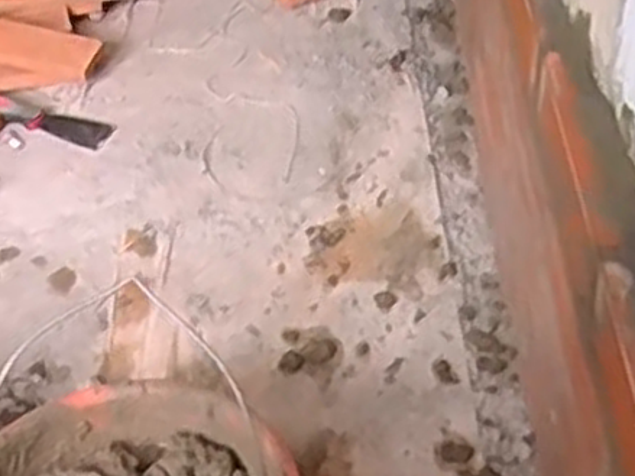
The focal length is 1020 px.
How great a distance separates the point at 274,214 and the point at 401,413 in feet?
0.996

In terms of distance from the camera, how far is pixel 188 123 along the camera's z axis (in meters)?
1.264

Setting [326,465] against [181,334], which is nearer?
[326,465]

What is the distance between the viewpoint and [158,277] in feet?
3.482

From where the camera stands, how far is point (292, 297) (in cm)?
104.1

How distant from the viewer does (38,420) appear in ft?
2.432

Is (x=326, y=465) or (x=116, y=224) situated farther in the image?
(x=116, y=224)

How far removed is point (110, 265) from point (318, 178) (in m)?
0.262

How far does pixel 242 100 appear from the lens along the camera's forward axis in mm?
1304

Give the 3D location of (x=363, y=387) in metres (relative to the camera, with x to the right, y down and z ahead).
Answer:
(0.043, 0.139, 0.955)

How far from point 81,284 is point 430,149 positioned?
444mm

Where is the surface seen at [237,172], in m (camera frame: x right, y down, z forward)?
(-0.094, -0.077, 1.192)

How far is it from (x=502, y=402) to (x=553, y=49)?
0.321m

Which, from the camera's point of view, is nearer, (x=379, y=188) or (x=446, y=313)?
(x=446, y=313)

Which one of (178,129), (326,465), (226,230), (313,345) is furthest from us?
(178,129)

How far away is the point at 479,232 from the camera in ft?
3.688

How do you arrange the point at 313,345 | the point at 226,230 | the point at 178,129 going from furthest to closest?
the point at 178,129, the point at 226,230, the point at 313,345

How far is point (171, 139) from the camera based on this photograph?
1241mm

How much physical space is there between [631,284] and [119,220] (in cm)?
63.7

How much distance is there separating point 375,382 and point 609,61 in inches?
14.39

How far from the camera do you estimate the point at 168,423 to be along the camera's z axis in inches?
29.97

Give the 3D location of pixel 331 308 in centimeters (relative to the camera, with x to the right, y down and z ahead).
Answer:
(1.4, 7.1, 102.7)

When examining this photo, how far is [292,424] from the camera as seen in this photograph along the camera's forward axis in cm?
91.8
